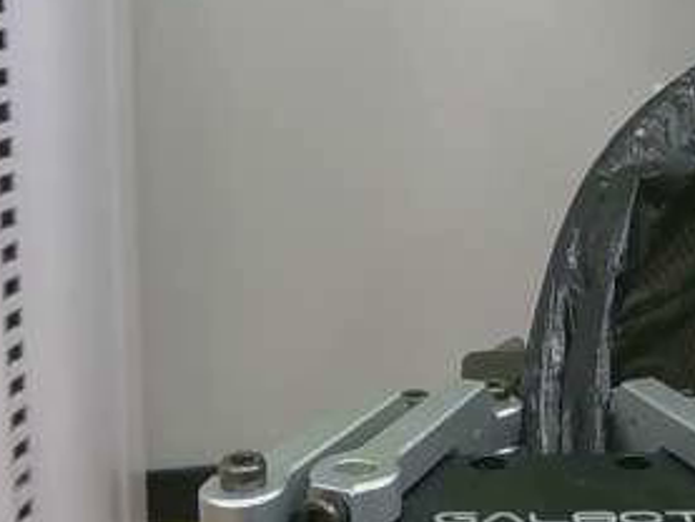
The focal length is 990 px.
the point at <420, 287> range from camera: 99 centimetres
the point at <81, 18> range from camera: 41 centimetres
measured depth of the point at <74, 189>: 42 centimetres
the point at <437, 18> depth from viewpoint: 91 centimetres
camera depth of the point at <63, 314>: 43 centimetres
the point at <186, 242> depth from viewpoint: 95 centimetres
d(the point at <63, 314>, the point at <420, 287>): 59 centimetres
